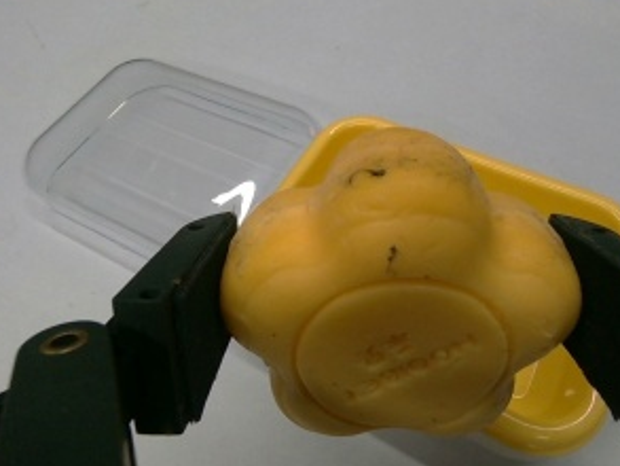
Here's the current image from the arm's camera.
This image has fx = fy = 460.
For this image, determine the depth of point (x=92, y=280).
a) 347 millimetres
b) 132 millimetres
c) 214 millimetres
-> c)
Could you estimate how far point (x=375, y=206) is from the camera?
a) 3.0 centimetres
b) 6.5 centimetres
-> b)
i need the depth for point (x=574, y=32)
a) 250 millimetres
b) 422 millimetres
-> a)
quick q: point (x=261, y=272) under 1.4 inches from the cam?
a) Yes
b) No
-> b)
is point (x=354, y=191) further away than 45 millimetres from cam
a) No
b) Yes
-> b)
